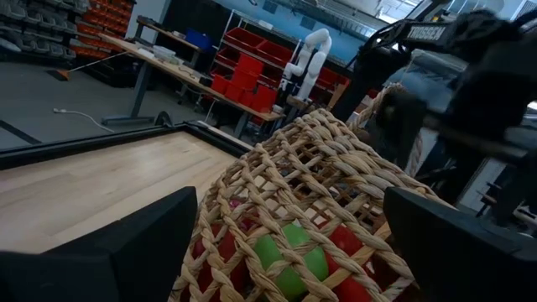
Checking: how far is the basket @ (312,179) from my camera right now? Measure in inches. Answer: 6.6in
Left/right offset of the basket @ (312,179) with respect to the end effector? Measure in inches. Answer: right 0.6in
